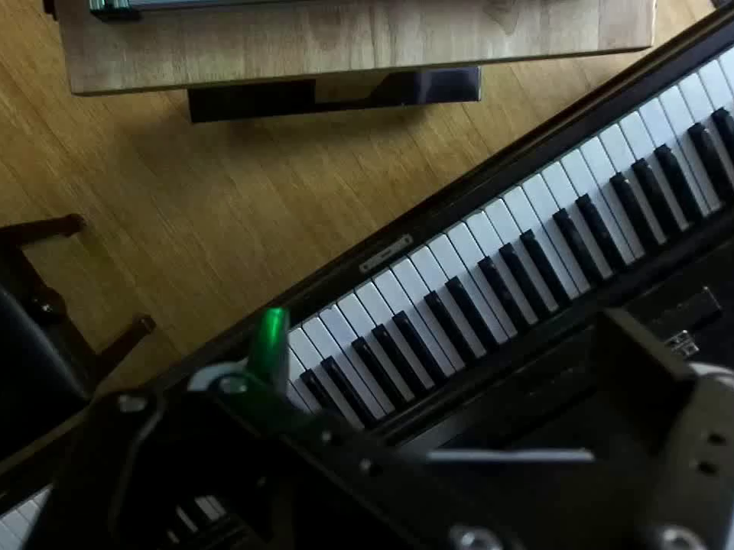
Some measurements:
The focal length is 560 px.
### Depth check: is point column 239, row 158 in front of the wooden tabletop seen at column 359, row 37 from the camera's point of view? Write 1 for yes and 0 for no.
0

